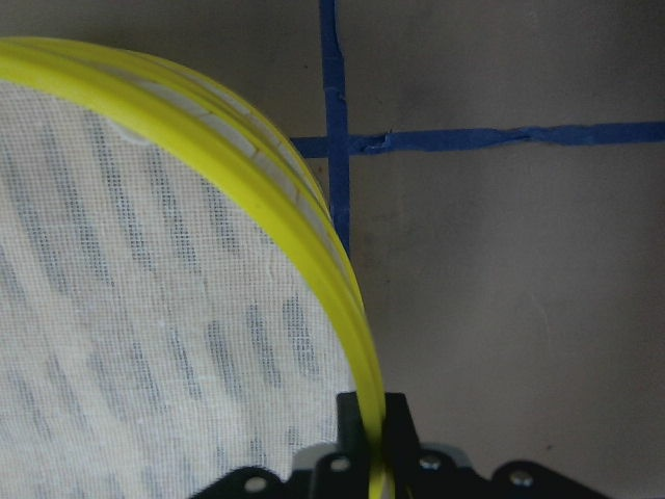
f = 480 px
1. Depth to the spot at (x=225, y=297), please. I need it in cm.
The picture puts the spot at (x=225, y=297) at a depth of 19.4 cm.
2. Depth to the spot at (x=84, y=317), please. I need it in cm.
The picture puts the spot at (x=84, y=317) at a depth of 20.5 cm.
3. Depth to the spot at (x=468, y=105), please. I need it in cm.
The picture puts the spot at (x=468, y=105) at a depth of 22.5 cm.
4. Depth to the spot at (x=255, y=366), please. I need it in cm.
The picture puts the spot at (x=255, y=366) at a depth of 20.1 cm.
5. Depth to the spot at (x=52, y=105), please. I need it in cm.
The picture puts the spot at (x=52, y=105) at a depth of 16.1 cm.
